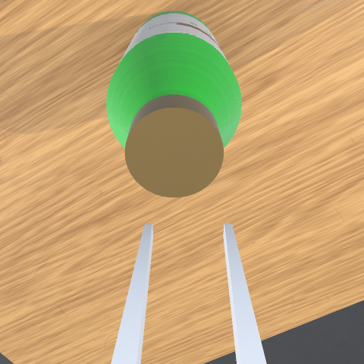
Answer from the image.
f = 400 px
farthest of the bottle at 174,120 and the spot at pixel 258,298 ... the spot at pixel 258,298
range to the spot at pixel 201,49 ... 0.145 m
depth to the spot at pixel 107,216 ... 0.302 m
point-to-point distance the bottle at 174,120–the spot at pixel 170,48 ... 0.041 m
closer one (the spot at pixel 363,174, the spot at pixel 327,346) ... the spot at pixel 363,174
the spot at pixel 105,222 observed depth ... 0.305 m
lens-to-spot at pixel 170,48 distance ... 0.142 m
